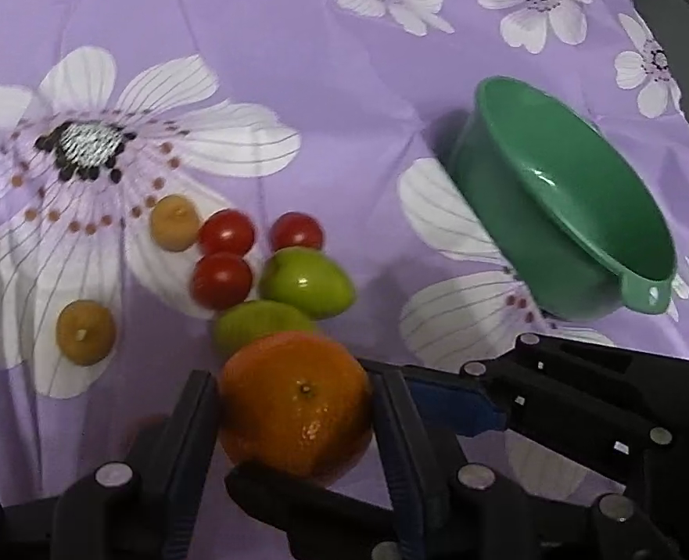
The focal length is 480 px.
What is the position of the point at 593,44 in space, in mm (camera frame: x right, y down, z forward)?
(454, -410, 699)

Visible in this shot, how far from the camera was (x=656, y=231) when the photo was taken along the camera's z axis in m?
0.344

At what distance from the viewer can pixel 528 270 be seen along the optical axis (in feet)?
0.942

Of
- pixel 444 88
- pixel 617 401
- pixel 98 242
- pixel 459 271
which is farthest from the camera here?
pixel 444 88

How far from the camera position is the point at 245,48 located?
355 millimetres

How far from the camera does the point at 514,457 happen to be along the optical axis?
235 mm

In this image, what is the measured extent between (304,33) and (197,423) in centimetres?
40.4

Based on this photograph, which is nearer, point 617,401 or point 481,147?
point 617,401

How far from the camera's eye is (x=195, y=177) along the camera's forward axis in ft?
0.799

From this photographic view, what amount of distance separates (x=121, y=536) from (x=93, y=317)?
0.130 metres

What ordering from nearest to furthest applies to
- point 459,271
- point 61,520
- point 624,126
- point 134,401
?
1. point 61,520
2. point 134,401
3. point 459,271
4. point 624,126

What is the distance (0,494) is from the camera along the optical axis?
0.411 feet

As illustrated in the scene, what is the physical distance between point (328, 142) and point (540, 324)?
0.167m

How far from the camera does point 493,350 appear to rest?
0.866ft

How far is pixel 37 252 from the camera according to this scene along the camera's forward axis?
0.625 ft

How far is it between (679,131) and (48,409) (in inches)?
36.07

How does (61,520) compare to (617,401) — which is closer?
(61,520)

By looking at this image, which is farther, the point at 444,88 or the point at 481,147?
the point at 444,88

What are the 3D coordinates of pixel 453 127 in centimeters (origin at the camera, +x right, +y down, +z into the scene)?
(10.0, -13.6, 41.0)

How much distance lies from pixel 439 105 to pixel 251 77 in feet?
0.605

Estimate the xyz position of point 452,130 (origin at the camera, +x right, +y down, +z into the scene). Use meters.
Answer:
(0.098, -0.132, 0.405)

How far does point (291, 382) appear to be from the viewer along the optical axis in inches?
4.63

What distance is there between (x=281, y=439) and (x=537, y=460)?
18.2 cm
